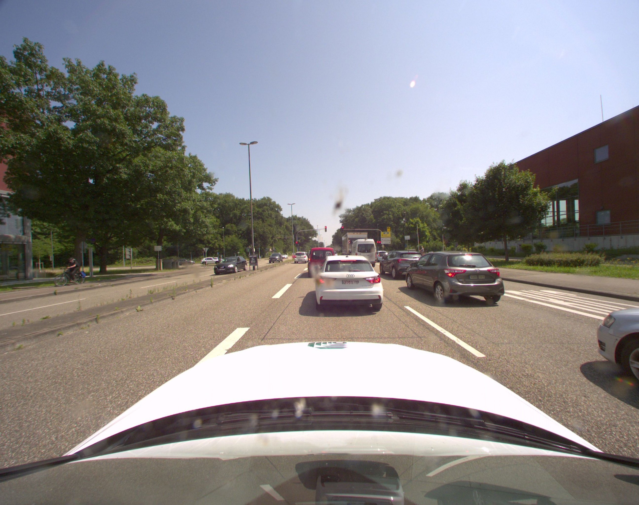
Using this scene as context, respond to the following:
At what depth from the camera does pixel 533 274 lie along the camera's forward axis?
489 inches

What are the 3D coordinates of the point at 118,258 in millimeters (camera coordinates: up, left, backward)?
(-2161, 59625, -69400)

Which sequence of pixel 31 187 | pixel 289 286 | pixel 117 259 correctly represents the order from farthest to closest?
1. pixel 117 259
2. pixel 31 187
3. pixel 289 286

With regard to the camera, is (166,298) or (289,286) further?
(289,286)

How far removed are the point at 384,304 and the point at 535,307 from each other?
416cm

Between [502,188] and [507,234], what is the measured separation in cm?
397

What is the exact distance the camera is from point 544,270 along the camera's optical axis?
522 inches

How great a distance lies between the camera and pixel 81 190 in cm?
1626

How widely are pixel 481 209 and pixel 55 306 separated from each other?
2667cm

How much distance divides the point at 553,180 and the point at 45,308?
40.9m

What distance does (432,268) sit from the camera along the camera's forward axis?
736cm

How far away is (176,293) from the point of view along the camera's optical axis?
7.94 metres

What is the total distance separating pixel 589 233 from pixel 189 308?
34.1m

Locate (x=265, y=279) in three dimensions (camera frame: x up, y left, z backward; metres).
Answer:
(-1.56, 3.29, -13.54)

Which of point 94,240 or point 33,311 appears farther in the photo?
point 94,240

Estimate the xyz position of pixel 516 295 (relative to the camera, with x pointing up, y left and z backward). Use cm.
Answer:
(-146, -644, -801)

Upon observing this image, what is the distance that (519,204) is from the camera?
17.8 m

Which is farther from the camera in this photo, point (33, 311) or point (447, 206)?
point (447, 206)

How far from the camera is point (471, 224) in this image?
21.7 m

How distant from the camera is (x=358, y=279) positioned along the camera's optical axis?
19.3 ft

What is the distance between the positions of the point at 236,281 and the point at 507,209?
66.8 ft

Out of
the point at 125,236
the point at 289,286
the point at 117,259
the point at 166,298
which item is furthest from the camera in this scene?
the point at 117,259

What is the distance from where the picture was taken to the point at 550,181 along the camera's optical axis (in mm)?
27173
